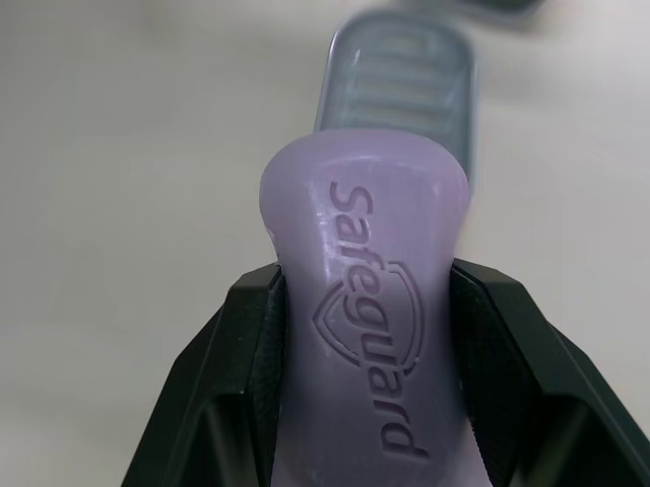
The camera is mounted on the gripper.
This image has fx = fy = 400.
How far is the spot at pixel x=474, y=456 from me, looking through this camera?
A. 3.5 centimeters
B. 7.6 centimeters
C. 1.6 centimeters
B
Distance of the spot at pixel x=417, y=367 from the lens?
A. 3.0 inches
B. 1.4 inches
A
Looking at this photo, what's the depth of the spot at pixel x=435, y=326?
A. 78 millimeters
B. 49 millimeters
A
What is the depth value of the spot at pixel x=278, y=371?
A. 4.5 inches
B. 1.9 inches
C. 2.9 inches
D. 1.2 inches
C
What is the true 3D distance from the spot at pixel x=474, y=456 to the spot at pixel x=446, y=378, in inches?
0.6 inches
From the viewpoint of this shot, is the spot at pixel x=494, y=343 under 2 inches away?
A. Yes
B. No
B
